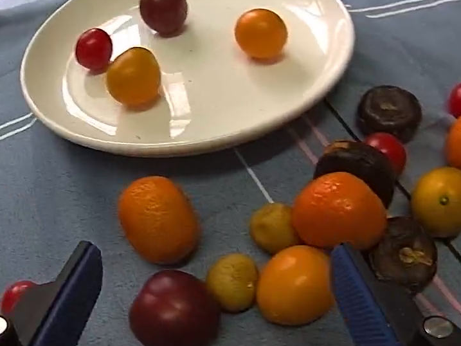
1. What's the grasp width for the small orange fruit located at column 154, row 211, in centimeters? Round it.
3 cm
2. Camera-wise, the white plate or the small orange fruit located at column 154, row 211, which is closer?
the small orange fruit
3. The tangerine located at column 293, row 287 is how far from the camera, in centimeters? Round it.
16 cm
